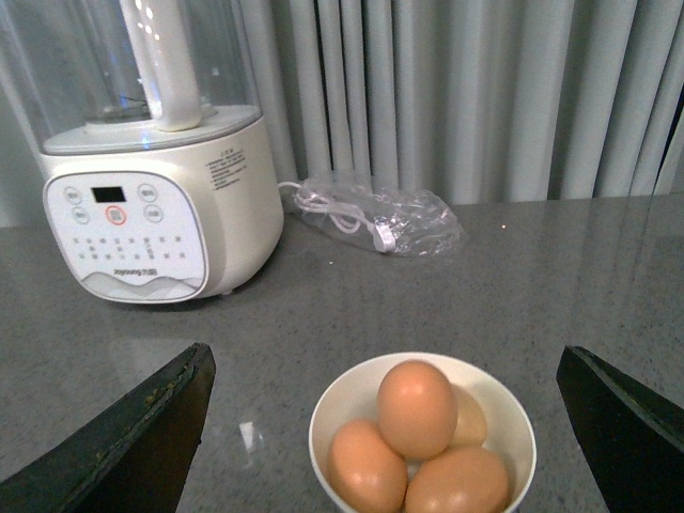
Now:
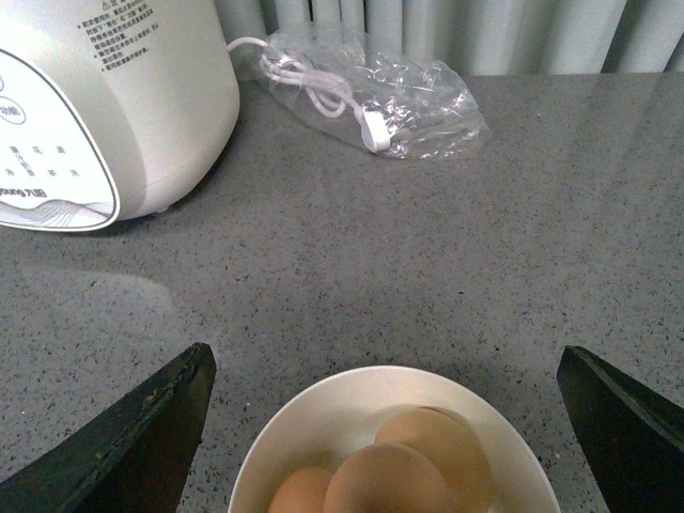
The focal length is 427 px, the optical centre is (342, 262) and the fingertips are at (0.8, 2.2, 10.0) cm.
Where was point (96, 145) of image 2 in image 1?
[203, 235]
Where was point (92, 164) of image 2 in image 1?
[196, 248]
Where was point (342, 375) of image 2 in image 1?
[377, 360]
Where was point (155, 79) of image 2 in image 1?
[241, 197]
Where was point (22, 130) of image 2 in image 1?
[157, 226]
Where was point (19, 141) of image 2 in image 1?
[152, 234]
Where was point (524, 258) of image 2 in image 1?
[500, 311]
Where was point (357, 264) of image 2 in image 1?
[378, 320]
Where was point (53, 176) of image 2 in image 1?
[167, 259]
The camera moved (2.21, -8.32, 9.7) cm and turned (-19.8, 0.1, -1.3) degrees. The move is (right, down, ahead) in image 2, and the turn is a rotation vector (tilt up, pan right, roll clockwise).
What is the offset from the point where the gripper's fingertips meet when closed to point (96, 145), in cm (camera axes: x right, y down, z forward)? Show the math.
In image 1: (203, 235)
Lens distortion: small
Corrected for the turn = (203, 235) rotated by (19.8, -0.1, 1.3) degrees = (192, 73)
Disparity in x = 192 - 96 = 96 px
Pixels from centre = 192 - 342 = -150 px
Depth = (focal length * move right - pixels from centre * move ahead) / disparity = (427 * 2.21 - (-150) * 9.7) / 96 = (943.67 - (-1455)) / 96 = 2398.67 / 96 = 25.0 cm
Right of the camera ≈ -14.6 cm
Down from the camera ≈ -6.9 cm
Offset = (right, down, depth) - fingertips = (-14.6, -6.9, 25.0) - (0.8, 2.2, 10.0) = (-15.4, -9.1, 15.0) cm
Between the fingers? no
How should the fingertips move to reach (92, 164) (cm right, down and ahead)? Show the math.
In image 1: (196, 248)
Lens distortion: small
Corrected for the turn = (196, 248) rotated by (19.8, -0.1, 1.3) degrees = (186, 88)
Disparity in x = 186 - 92 = 94 px
Pixels from centre = 186 - 342 = -156 px
Depth = (focal length * move right - pixels from centre * move ahead) / disparity = (427 * 2.21 - (-156) * 9.7) / 94 = (943.67 - (-1513.2)) / 94 = 2456.87 / 94 = 26.1 cm
Right of the camera ≈ -15.5 cm
Down from the camera ≈ -6.1 cm
Offset = (right, down, depth) - fingertips = (-15.5, -6.1, 26.1) - (0.8, 2.2, 10.0) = (-16.3, -8.3, 16.1) cm
Between the fingers? no
